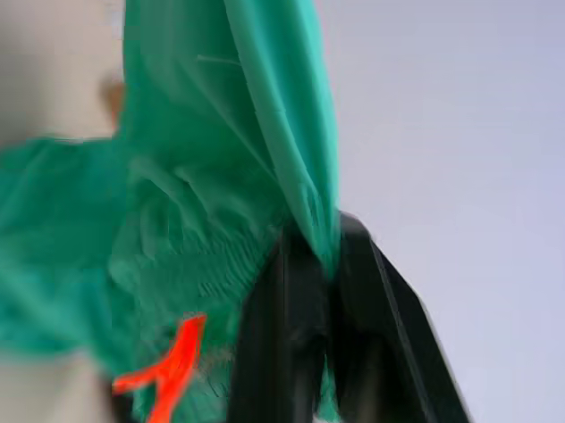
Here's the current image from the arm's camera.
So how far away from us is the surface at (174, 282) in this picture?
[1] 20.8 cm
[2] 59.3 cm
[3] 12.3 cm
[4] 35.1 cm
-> 3
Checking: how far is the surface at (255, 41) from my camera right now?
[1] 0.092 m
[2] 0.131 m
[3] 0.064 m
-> 3
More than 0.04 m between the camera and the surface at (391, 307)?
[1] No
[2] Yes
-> 2
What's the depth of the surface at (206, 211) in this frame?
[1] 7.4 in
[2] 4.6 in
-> 2
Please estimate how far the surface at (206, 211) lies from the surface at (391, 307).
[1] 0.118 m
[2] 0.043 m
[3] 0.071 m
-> 3
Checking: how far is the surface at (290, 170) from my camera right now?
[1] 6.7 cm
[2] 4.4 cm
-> 1
